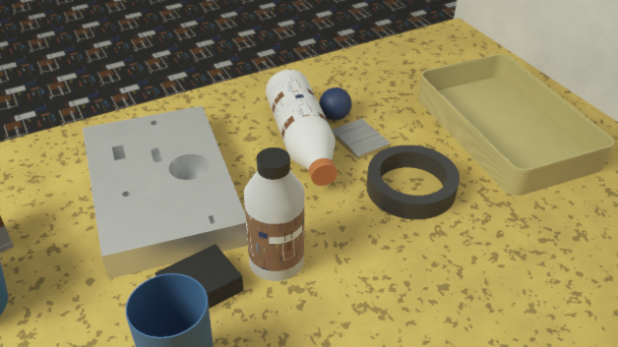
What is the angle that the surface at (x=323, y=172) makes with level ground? 90 degrees.
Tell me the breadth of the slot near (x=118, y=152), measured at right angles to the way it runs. 0.5 in.
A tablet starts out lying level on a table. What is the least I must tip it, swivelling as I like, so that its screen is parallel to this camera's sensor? 50 degrees.
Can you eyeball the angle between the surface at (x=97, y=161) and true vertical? 90 degrees.
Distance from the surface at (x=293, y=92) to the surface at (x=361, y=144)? 4.1 in.
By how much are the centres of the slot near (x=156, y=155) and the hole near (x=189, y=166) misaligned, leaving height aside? 1.7 in.
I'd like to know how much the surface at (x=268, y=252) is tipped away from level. 90 degrees.
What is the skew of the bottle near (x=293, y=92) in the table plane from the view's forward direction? 15 degrees.
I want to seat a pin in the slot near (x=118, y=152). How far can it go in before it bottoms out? 0.6 in.
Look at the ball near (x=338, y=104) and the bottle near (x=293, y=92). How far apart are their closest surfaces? 0.2 in.
